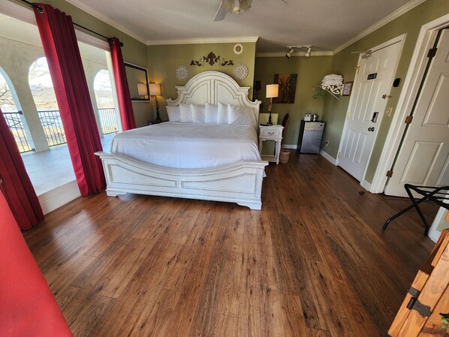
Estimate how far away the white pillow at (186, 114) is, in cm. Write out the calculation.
Edge pixels: (185, 104), (186, 122)
Physical span ~ 36.4 cm
Span in the image = sqrt((186 - 185)**2 + (122 - 104)**2) = 18 px
Focal length ~ 190 px
Distance from the camera = focal length * physical span / span in the image = 190 * 36.4 / 18 = 384.2 cm
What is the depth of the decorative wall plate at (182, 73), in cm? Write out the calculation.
Edge pixels: (182, 65), (182, 81)
Physical span ~ 36.0 cm
Span in the image = 81 - 65 = 16 px
Distance from the camera = focal length * physical span / span in the image = 190 * 36.0 / 16 = 427.5 cm
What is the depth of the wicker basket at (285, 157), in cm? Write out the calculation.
Edge pixels: (285, 149), (285, 163)
Physical span ~ 30.1 cm
Span in the image = 163 - 149 = 14 px
Distance from the camera = focal length * physical span / span in the image = 190 * 30.1 / 14 = 408.5 cm
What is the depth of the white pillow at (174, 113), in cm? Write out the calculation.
Edge pixels: (173, 105), (173, 122)
Physical span ~ 33.6 cm
Span in the image = 122 - 105 = 17 px
Distance from the camera = focal length * physical span / span in the image = 190 * 33.6 / 17 = 375.5 cm
